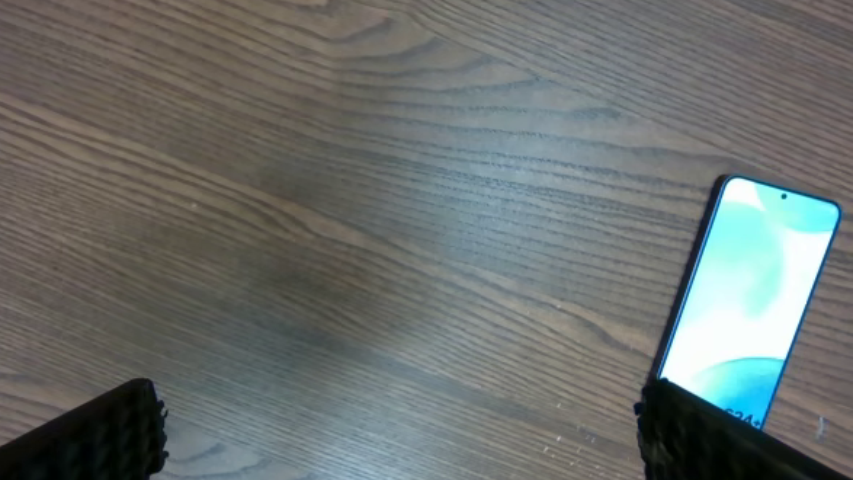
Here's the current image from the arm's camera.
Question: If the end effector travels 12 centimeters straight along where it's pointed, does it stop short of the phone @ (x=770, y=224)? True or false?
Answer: true

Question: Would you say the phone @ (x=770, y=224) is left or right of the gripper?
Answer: right

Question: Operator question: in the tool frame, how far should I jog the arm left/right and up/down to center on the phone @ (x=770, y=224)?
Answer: 23.1 centimeters to the right, 4.3 centimeters down

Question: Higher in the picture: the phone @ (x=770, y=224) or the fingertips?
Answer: the phone @ (x=770, y=224)

